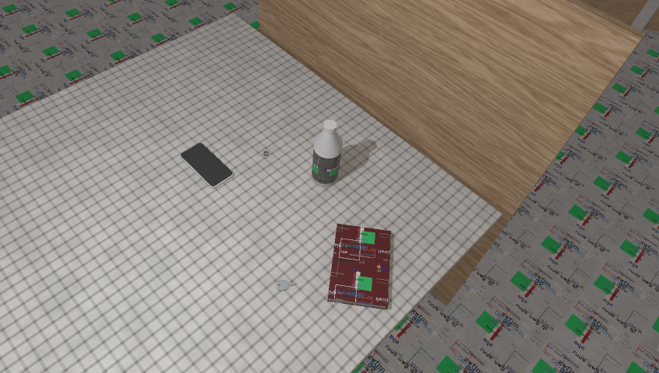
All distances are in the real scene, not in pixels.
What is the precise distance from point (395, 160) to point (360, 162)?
0.307 ft

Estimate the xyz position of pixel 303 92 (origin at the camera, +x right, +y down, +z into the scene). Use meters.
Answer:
(-0.075, -0.271, 1.344)

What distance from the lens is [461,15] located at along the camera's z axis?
41.58 inches

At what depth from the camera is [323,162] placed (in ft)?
3.52

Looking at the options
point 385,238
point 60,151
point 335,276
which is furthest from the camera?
point 60,151

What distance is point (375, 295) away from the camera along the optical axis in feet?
3.19

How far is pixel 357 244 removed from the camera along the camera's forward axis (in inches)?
41.04

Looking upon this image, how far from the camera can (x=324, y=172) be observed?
1099 millimetres

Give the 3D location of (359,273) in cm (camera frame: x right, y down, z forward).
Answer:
(6.5, 18.7, 100.1)

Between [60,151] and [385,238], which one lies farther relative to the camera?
[60,151]

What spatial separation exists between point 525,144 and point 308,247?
579mm

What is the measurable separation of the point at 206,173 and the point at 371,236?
43.0 centimetres

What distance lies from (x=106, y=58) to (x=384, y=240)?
2.13 meters

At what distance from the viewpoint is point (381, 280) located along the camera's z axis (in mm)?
995

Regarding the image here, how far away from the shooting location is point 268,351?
90.5 centimetres

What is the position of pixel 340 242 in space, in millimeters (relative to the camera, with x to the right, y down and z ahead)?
(25, 127, 1041)

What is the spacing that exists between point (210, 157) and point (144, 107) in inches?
10.46

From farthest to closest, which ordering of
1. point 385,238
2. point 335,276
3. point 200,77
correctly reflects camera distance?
point 200,77
point 385,238
point 335,276

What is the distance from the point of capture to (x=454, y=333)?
1.75 meters

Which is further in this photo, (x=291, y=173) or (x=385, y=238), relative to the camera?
(x=291, y=173)

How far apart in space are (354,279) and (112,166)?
65.4 centimetres

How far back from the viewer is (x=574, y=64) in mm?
928
